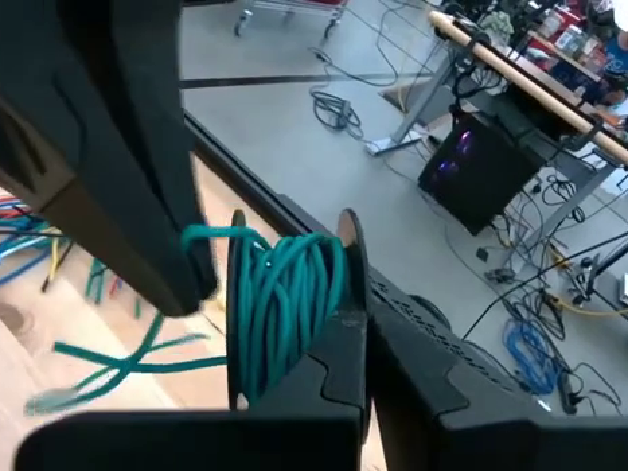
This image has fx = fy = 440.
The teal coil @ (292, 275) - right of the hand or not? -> No
